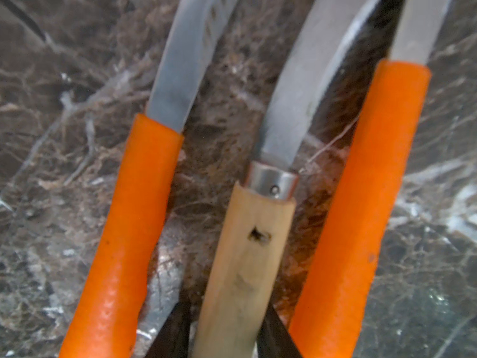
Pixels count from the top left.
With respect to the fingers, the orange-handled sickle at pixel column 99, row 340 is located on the left.
